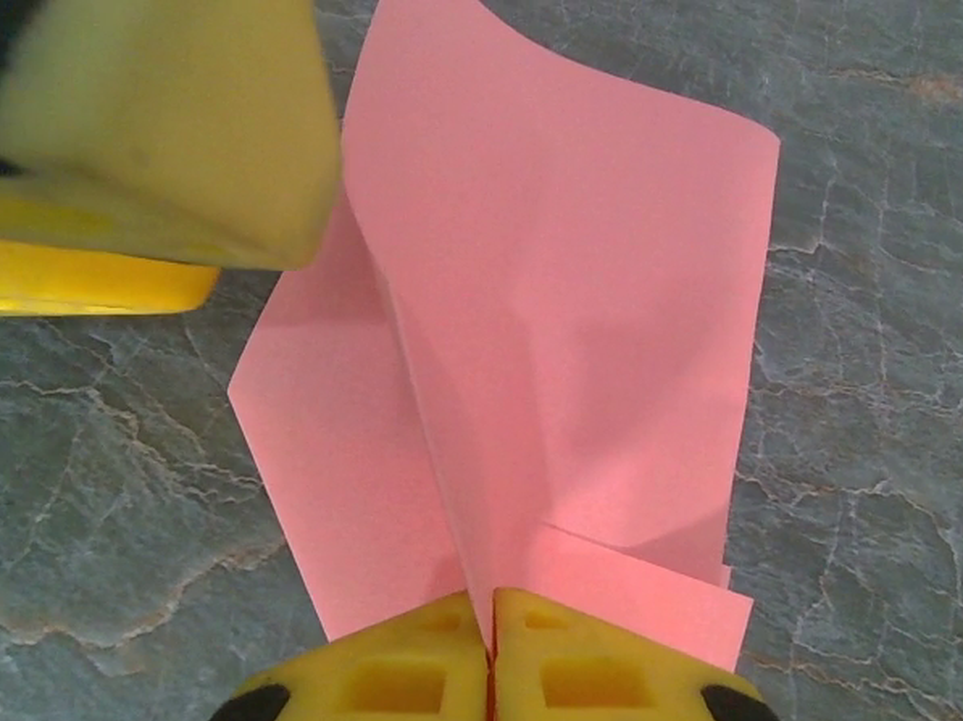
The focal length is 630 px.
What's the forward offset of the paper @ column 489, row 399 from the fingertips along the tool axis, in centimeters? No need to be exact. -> 4 centimeters
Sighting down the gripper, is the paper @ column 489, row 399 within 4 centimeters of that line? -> yes
